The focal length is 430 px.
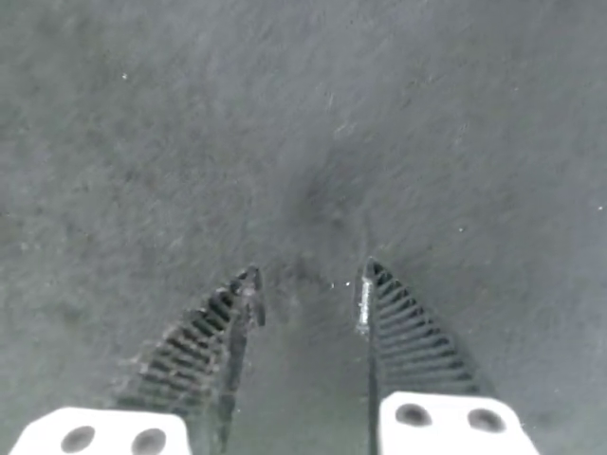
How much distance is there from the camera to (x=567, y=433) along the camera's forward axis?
0.647ft

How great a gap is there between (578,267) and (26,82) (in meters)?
0.20

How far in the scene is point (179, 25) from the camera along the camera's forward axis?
12.4 centimetres

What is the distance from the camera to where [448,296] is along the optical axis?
16.5 centimetres

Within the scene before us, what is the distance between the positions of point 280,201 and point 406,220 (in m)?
0.05

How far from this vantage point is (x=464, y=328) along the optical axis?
0.559ft

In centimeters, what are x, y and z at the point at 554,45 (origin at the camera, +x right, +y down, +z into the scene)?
(8.4, -5.8, 14.2)

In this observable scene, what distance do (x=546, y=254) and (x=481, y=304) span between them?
3.1 cm

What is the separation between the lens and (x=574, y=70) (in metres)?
0.15

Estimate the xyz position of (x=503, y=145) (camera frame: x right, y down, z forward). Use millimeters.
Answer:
(71, -26, 150)

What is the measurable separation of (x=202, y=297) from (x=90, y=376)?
4.9 cm

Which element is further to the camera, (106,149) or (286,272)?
(286,272)

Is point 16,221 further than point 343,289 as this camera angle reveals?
No

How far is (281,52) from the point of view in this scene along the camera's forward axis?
0.13 metres

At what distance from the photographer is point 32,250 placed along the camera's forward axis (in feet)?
0.45

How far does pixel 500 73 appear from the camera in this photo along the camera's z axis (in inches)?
5.61

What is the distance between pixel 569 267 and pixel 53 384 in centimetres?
19.7

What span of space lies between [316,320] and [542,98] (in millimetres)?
111

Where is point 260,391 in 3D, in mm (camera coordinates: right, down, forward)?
(-15, 65, 165)

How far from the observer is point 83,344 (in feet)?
0.49
